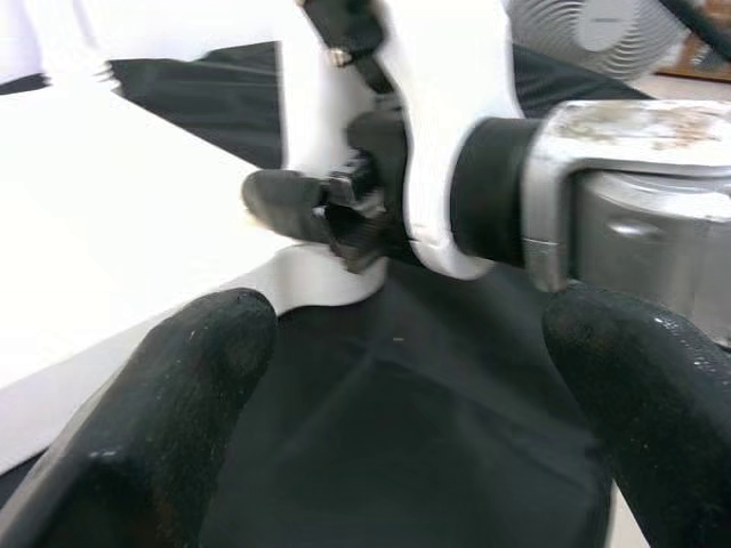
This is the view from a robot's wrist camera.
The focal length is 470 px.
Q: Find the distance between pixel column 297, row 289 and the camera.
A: Depth: 0.212 metres.
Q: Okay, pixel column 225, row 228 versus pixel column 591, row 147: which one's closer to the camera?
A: Pixel column 591, row 147 is the nearer one.
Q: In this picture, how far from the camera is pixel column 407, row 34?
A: Around 0.121 metres.
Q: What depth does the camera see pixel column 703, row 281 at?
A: Close to 0.102 metres.
